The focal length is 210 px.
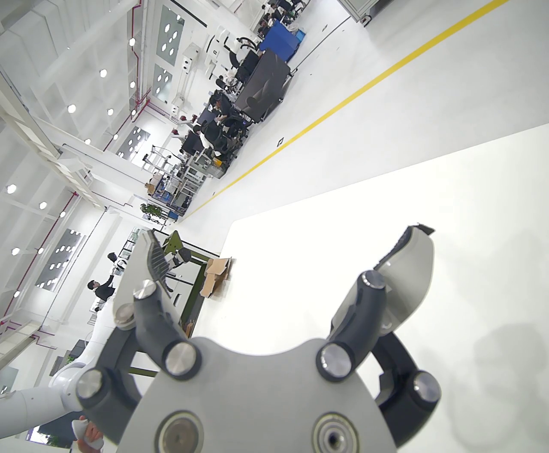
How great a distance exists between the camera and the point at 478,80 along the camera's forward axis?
0.92m

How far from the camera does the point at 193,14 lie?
4153 millimetres

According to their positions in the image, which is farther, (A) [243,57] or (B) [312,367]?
(A) [243,57]

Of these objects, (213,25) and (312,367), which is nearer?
(312,367)

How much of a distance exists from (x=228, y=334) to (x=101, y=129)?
6.10 metres

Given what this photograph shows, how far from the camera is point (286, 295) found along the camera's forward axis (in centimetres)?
43.7

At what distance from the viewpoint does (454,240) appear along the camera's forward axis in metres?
0.23

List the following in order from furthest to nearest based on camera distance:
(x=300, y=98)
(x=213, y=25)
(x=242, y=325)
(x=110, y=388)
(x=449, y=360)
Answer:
(x=213, y=25) → (x=300, y=98) → (x=242, y=325) → (x=449, y=360) → (x=110, y=388)

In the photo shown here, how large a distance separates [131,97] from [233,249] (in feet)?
20.66

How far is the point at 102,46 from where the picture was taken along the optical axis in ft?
12.15

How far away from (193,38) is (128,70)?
1.75 meters

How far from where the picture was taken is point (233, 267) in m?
0.69

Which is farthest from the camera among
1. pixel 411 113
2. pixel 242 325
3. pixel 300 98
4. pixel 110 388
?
pixel 300 98

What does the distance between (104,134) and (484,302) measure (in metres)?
6.52

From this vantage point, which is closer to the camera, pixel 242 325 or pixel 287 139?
pixel 242 325

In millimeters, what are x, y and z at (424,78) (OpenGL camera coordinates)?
(948, 843, -1197)

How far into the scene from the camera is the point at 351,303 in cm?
7.4

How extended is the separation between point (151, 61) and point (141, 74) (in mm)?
414

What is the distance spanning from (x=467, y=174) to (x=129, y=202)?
20.262 feet

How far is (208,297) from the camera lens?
70.1cm

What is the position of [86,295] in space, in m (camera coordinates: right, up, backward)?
(-4.234, -1.858, -4.299)

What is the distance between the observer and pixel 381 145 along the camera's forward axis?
123.7 centimetres

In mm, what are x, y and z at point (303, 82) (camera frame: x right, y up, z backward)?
(401, 1735, -2639)
